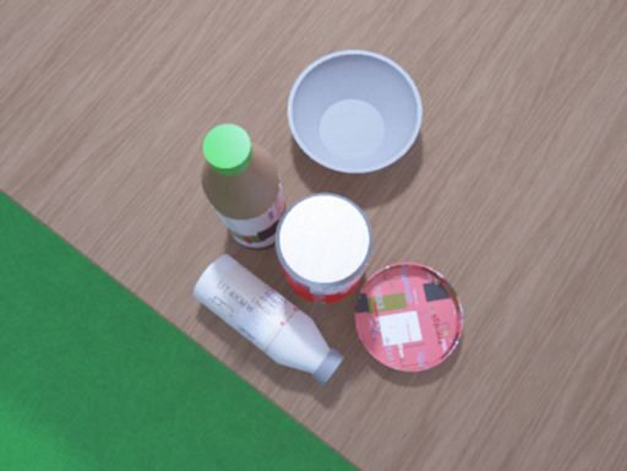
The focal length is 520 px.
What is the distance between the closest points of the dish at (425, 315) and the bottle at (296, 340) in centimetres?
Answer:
roughly 2.1 cm
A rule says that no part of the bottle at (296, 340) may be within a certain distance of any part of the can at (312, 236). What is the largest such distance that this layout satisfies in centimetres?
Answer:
roughly 1.1 cm
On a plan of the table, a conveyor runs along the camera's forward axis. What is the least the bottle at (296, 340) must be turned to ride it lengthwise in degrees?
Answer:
roughly 50°
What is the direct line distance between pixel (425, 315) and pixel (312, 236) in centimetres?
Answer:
roughly 15.5 cm
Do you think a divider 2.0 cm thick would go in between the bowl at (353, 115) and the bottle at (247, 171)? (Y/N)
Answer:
Y
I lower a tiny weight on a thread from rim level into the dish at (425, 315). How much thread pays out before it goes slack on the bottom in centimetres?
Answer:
roughly 1.5 cm
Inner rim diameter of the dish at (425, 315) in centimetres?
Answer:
roughly 9.3 cm
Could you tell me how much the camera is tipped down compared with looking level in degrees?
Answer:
roughly 76°
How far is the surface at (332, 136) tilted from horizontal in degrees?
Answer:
roughly 0°
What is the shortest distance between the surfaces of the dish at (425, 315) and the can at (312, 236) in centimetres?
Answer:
roughly 0.5 cm
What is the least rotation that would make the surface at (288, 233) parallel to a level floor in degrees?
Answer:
roughly 1°
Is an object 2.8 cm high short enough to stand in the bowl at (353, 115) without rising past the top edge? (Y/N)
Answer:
Y
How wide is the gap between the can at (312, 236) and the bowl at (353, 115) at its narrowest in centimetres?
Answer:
roughly 4.3 cm
